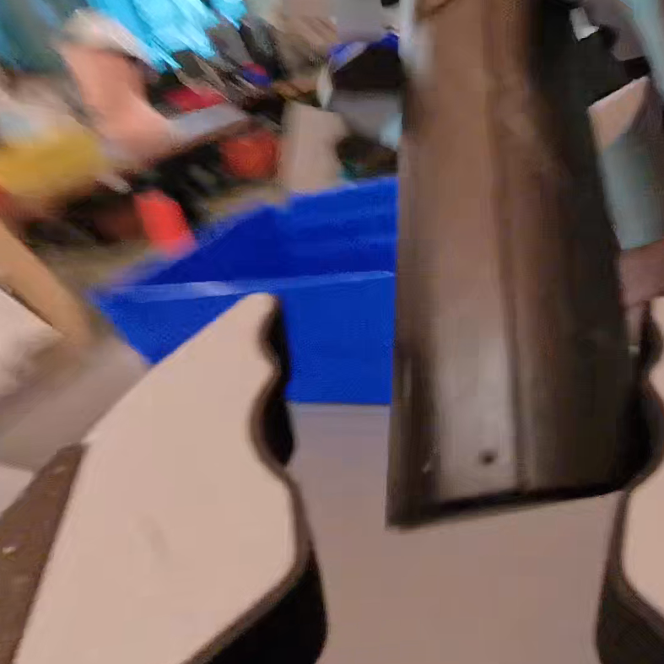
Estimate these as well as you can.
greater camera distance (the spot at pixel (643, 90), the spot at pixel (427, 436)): spot at pixel (643, 90)
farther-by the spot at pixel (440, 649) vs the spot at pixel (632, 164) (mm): 77
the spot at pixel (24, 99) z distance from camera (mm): 2621
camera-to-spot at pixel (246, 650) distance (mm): 68
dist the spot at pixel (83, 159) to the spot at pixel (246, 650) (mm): 2141
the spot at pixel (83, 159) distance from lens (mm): 2054
